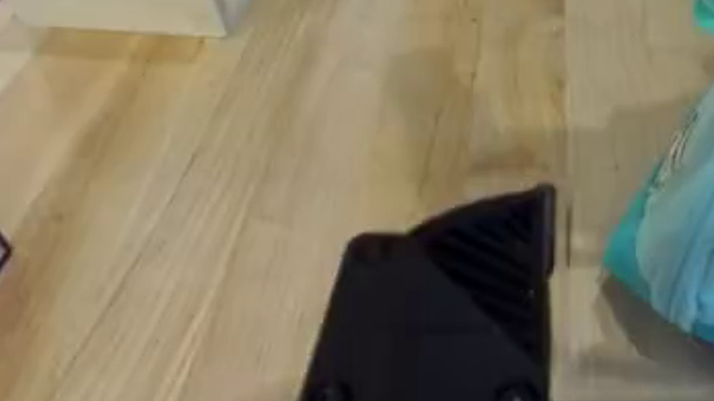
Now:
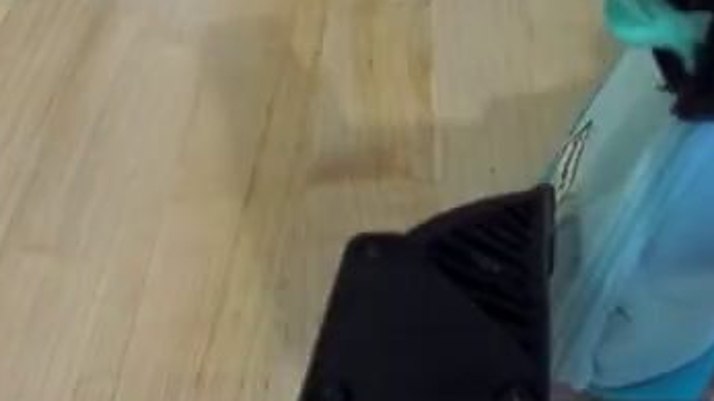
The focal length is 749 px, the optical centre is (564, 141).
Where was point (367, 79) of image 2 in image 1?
[512, 94]
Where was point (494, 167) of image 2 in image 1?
[617, 164]
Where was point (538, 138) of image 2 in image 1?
[654, 141]
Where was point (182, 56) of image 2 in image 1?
[370, 79]
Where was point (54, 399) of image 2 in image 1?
[286, 324]
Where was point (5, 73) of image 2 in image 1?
[244, 92]
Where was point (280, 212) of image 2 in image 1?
[446, 196]
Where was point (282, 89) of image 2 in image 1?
[446, 103]
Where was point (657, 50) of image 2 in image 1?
out of view
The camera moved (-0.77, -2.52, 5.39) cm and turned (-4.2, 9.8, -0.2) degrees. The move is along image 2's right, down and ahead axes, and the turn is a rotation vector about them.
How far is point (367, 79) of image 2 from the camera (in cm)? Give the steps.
In image 1: (512, 94)
Lens distortion: small
Corrected for the turn = (512, 94) rotated by (4.2, -9.8, 0.2) degrees = (380, 36)
Shift in y = 36 - 79 = -43 px
Pixels from centre = 36 - 141 = -105 px
Depth = (focal length * move down - pixels from centre * move ahead) / shift = (749 * (-2.52) - (-105) * 5.39) / (-43) = (-1887.48 - (-565.95)) / (-43) = -1321.53 / (-43) = 30.7 cm
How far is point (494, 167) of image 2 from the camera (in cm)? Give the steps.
In image 1: (617, 164)
Lens distortion: small
Corrected for the turn = (617, 164) rotated by (4.2, -9.8, 0.2) degrees = (489, 109)
Shift in y = 109 - 167 = -58 px
Pixels from centre = 109 - 141 = -32 px
Depth = (focal length * move down - pixels from centre * move ahead) / shift = (749 * (-2.52) - (-32) * 5.39) / (-58) = (-1887.48 - (-172.48)) / (-58) = -1715 / (-58) = 29.6 cm
